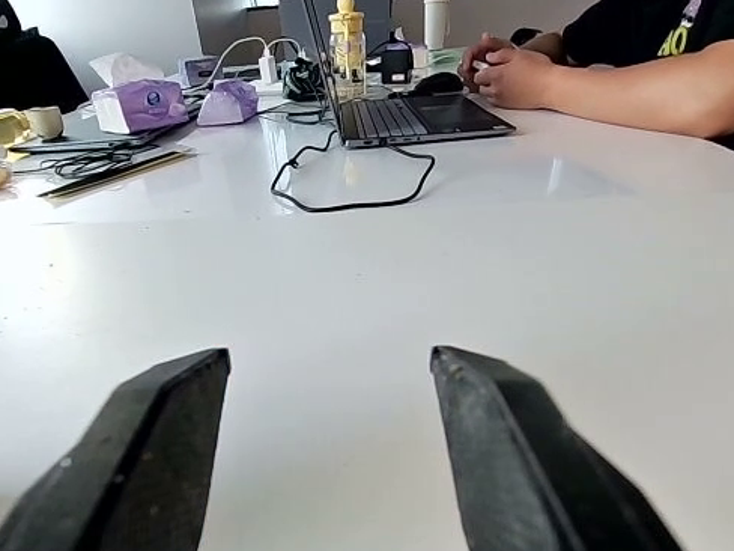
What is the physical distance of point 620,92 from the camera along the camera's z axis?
661mm

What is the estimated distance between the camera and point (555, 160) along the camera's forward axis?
555mm

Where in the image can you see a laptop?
(385, 106)

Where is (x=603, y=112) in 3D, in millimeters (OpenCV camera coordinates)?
(326, -222, 685)

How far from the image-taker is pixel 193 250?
1.271ft

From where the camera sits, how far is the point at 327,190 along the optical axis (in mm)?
508

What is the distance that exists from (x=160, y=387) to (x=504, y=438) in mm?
55

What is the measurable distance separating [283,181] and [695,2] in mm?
684

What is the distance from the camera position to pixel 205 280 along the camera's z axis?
340 millimetres

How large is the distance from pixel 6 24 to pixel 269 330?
1.816 m

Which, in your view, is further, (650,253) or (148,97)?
(148,97)

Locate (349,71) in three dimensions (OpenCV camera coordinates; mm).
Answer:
(-39, -425, 1027)

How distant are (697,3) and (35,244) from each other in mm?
937

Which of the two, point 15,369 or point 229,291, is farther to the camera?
point 229,291

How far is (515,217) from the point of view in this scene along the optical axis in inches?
16.36

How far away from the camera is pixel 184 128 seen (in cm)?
86.1

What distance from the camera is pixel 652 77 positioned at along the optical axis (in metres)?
0.633

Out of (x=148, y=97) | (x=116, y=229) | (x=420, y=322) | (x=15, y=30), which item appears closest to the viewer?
(x=420, y=322)
